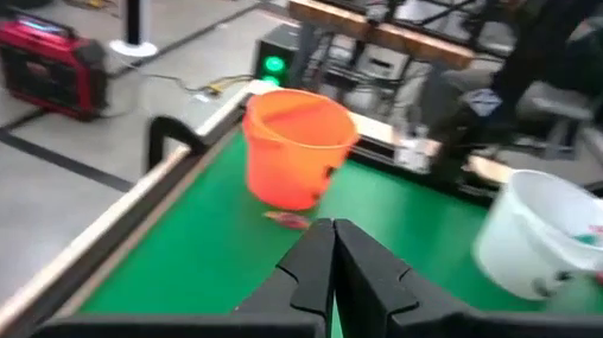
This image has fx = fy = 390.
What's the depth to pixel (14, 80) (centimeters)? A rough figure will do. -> From the lens, pixel (14, 80) is about 191 centimeters away.
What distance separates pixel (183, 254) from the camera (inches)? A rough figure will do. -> Measured from the camera, pixel (183, 254) is 17 inches away.
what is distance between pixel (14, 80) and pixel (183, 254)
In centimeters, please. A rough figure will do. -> Measured point to point, pixel (14, 80) and pixel (183, 254) are 206 centimeters apart.
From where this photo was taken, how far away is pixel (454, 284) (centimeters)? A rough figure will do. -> The z-distance from the camera to pixel (454, 284) is 48 centimeters.
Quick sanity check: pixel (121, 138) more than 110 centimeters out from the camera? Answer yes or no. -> Yes.
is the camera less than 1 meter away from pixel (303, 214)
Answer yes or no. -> Yes.
